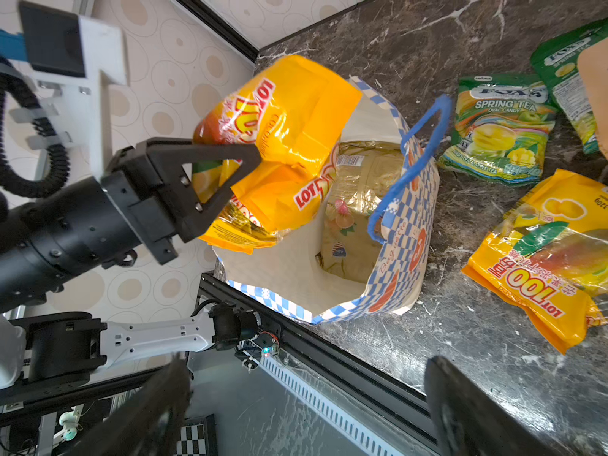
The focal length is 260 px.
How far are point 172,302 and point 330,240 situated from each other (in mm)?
602

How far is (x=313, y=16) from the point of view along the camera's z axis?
68.5 cm

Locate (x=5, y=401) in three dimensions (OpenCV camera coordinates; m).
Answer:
(-0.351, 0.192, 0.310)

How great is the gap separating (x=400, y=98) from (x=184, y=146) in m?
0.45

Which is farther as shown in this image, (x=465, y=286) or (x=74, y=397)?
(x=74, y=397)

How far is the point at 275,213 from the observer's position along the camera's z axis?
21.4cm

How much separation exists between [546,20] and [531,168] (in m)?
0.22

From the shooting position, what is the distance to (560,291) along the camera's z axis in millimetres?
287

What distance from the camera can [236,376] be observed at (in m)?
0.69

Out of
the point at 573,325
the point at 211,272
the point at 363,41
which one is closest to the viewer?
the point at 573,325

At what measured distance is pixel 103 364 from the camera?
0.38m

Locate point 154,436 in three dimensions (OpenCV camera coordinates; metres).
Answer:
(-0.045, 0.059, 0.078)

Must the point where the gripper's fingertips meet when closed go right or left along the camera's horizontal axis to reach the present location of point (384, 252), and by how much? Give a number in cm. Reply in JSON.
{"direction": "right", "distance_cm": 6.9}

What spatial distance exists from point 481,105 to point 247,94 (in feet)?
1.16

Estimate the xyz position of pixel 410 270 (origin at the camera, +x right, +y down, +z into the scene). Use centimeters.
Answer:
(12.6, 4.7, 30.0)

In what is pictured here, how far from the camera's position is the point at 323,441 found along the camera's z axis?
498 mm

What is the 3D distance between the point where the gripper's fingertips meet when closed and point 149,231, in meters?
0.14

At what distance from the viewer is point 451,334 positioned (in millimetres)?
388

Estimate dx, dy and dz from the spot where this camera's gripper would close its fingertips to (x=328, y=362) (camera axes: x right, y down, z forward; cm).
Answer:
(4.9, 20.7, 42.6)

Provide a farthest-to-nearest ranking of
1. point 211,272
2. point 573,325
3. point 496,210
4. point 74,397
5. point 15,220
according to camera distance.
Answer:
point 211,272, point 74,397, point 496,210, point 573,325, point 15,220

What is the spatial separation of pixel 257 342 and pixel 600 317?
59.7cm

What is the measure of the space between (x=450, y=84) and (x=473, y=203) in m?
0.20

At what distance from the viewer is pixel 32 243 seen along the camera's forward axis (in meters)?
0.17

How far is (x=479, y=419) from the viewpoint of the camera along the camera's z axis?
0.215 feet

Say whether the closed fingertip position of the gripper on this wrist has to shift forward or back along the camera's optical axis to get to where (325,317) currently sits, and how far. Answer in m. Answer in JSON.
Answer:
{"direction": "forward", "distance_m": 0.142}

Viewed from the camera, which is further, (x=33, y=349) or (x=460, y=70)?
(x=460, y=70)

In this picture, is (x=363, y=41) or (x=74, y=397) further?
(x=74, y=397)
